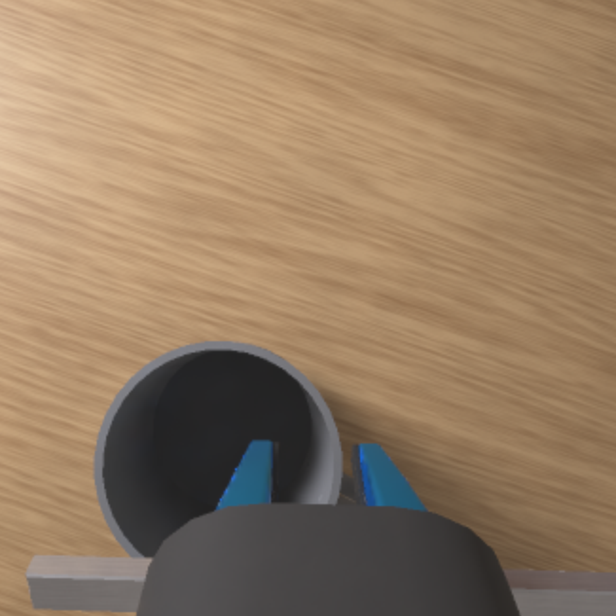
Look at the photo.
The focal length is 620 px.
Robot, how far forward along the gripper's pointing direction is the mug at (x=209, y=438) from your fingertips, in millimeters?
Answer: 113 mm
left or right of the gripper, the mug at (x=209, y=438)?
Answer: Left
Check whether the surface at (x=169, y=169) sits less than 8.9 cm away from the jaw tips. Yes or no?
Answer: No
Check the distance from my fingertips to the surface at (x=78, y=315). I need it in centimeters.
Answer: 18.8 cm
